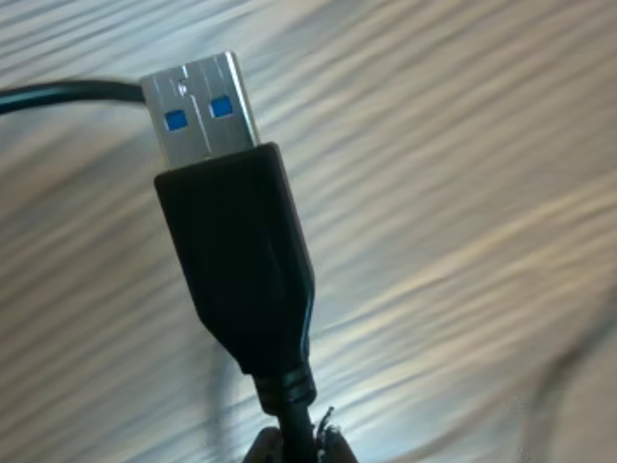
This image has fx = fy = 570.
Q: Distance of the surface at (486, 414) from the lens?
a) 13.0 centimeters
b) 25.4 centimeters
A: b) 25.4 centimeters
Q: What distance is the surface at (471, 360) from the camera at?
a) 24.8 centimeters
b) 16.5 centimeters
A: a) 24.8 centimeters
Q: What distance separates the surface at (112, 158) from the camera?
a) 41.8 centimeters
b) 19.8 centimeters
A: b) 19.8 centimeters
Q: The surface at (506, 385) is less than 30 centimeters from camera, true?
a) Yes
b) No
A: a) Yes
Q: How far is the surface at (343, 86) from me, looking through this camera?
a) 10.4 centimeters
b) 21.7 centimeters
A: b) 21.7 centimeters
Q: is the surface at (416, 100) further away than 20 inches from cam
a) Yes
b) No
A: b) No
